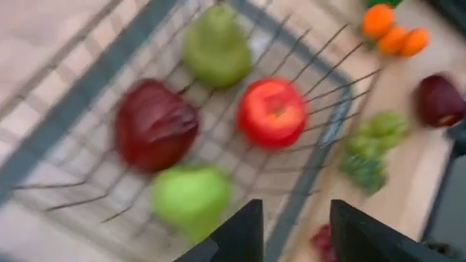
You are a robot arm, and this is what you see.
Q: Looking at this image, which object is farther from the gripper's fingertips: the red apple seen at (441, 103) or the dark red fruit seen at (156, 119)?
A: The red apple
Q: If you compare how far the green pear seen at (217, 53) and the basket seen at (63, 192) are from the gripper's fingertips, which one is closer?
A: The green pear
